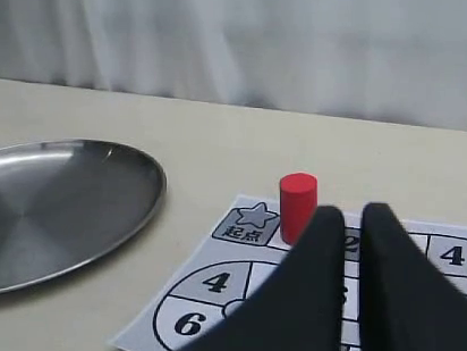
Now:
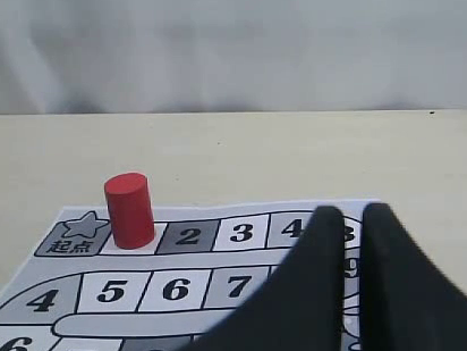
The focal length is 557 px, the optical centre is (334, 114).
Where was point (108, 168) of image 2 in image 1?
[280, 165]
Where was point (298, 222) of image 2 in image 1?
[458, 249]
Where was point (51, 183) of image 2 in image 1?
[228, 170]
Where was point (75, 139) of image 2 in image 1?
[250, 130]
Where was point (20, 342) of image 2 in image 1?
[196, 318]
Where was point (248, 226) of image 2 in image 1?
hidden
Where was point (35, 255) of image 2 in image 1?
[212, 236]
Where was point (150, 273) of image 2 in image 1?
hidden
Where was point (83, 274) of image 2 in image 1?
[252, 262]
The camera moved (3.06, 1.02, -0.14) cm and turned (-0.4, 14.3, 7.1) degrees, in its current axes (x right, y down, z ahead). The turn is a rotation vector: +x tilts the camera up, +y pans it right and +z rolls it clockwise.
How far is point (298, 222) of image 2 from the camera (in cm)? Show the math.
Match in image 1: (458, 249)
Lens distortion: small
Without the rotation = (458, 249) rotated by (0.4, -14.3, -7.1) degrees = (332, 234)
Parallax in x = 332 − 298 = 34 px
Pixels from centre = 332 − 334 = -2 px
Depth = (focal length × move right − pixels from centre × move ahead) / parallax = (557 × 3.06 − (-2) × (-0.14)) / 34 = (1704.42 − 0.28) / 34 = 1704.14 / 34 = 50.1 cm
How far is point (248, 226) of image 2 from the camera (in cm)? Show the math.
Match in image 1: hidden, so can't triangulate
Depth by eye ≈ 50.4 cm
